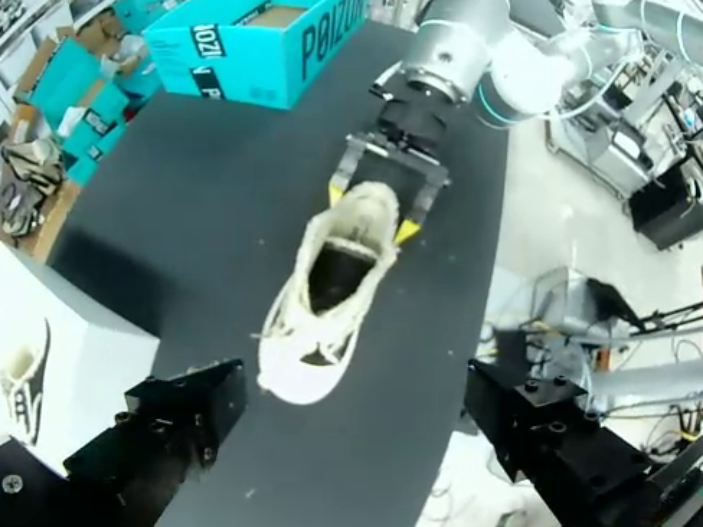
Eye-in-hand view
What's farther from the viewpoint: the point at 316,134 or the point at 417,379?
The point at 316,134.

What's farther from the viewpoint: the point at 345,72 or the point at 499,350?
The point at 499,350.

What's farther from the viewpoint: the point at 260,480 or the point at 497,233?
The point at 497,233.

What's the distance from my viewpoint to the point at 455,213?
41.7 centimeters.

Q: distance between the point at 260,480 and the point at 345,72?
65.5 centimeters.

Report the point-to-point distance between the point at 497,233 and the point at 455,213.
7.3 centimeters.

